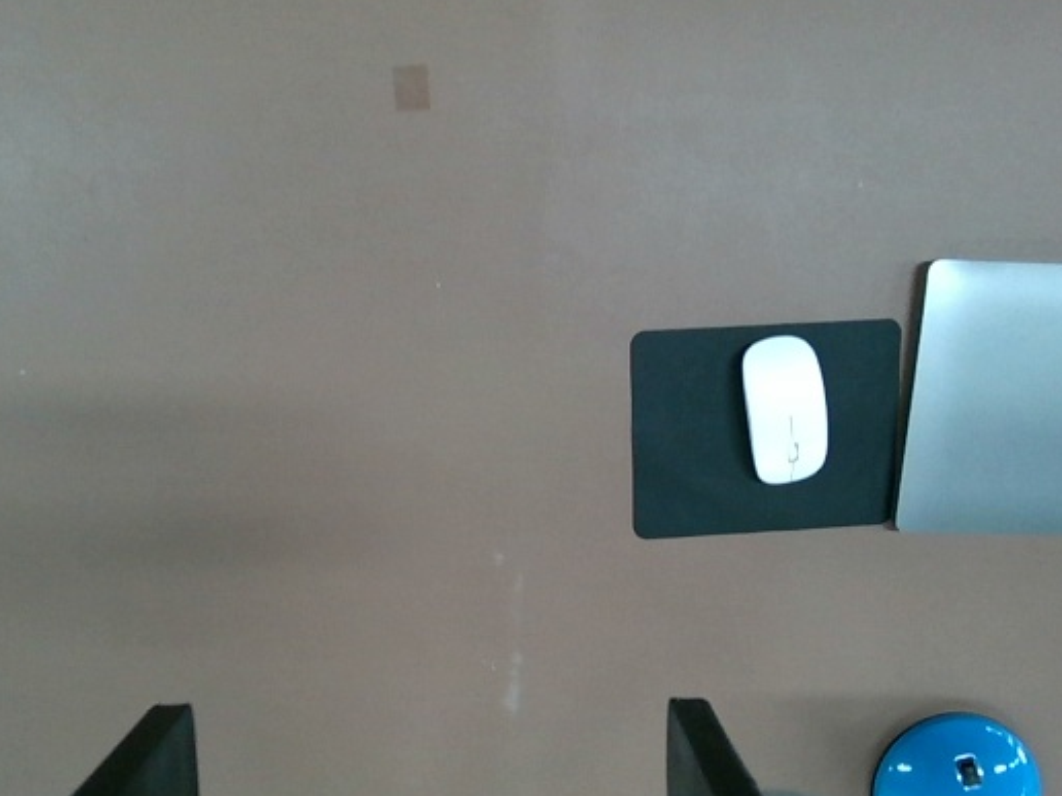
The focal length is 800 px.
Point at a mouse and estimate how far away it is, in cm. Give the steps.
Position in the image: (779, 365)
Edges: (777, 335), (795, 482)
Apparent size = sqrt((795 - 777)**2 + (482 - 335)**2) = 148 px
Actual size ~ 11.3 cm
Distance = focal length * actual size / apparent size = 800 * 11.3 / 148 = 61.1 cm
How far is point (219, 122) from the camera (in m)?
0.550
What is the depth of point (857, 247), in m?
0.587
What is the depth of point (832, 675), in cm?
65.5
